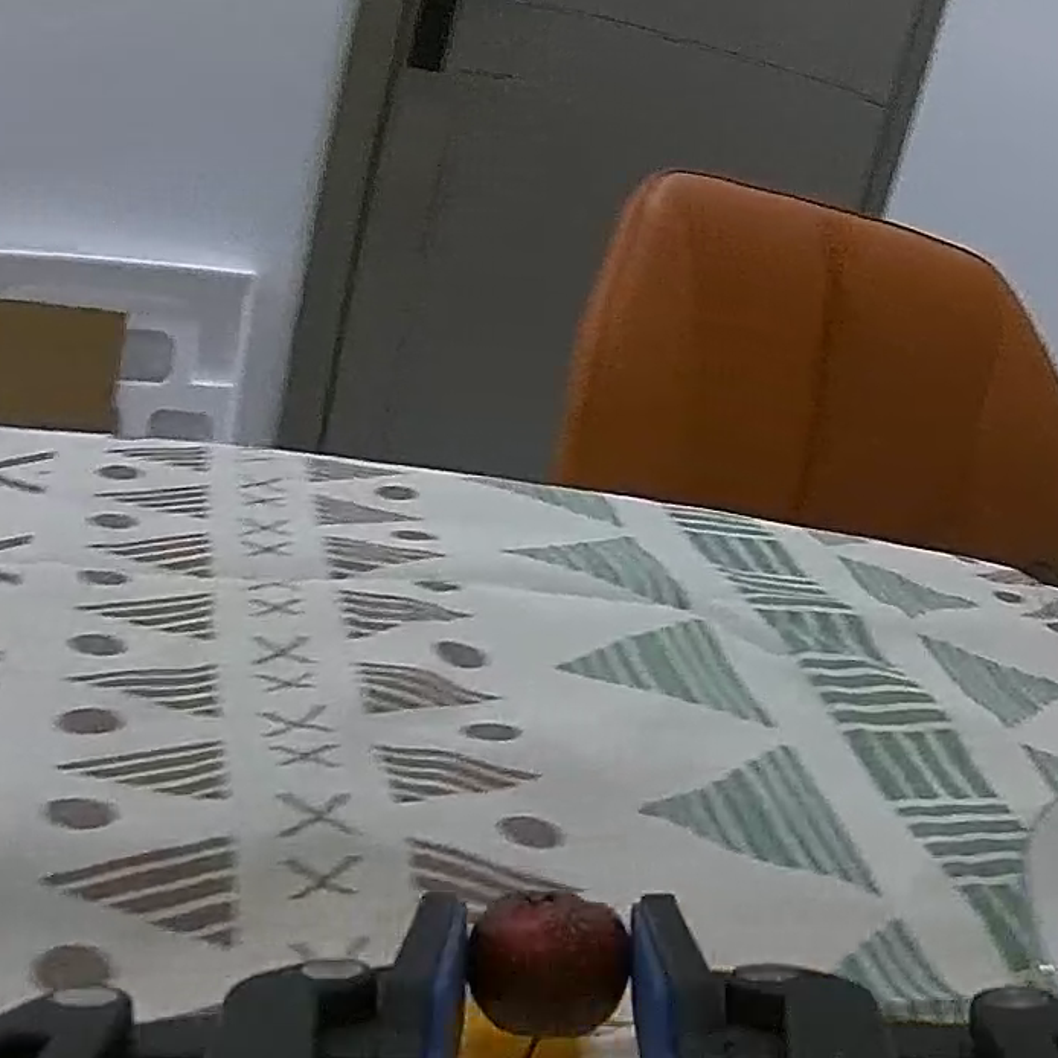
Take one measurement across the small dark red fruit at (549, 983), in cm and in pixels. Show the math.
True size ≈ 1.8 cm
Edge pixels: (549, 892), (549, 1037)
Size in pixels = 1037 − 892 = 145 px
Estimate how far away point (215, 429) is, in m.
1.64
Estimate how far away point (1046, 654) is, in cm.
53.0
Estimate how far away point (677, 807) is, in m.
0.35
